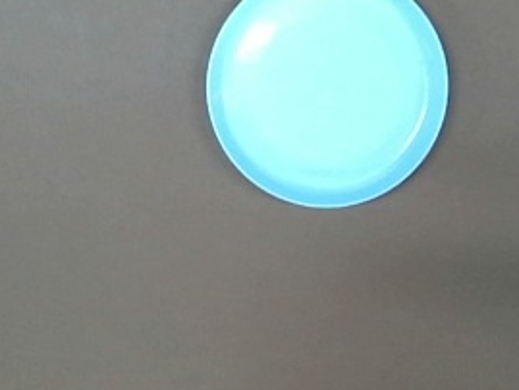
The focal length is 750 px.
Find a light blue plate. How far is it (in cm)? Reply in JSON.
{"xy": [328, 64], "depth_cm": 58.6}
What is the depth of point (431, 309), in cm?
61.4
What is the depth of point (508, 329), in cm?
61.2
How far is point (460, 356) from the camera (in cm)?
61.7
